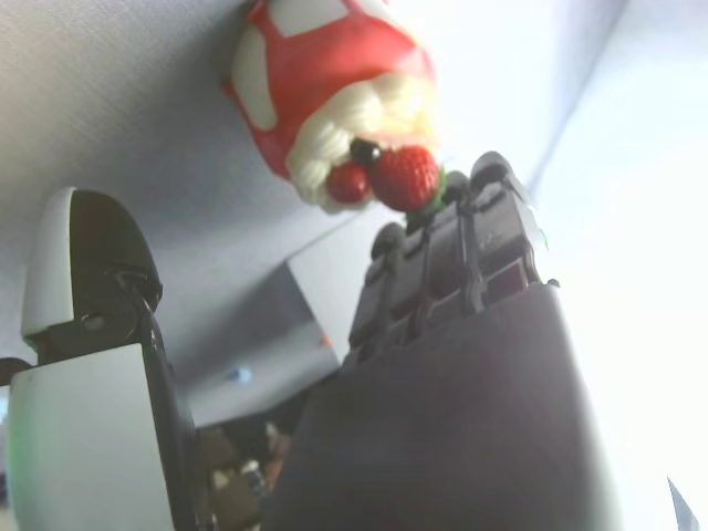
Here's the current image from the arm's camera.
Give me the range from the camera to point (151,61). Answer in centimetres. 11
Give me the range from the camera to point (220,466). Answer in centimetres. 208
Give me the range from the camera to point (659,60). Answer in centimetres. 21
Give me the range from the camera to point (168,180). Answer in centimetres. 15
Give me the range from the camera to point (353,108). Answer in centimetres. 10
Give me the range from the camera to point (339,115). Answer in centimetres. 10
